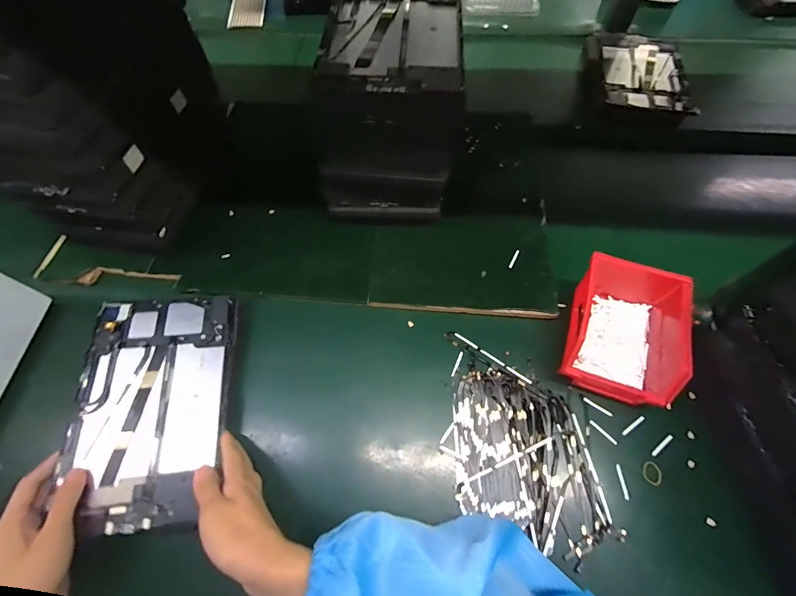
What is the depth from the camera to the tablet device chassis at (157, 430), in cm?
39.2
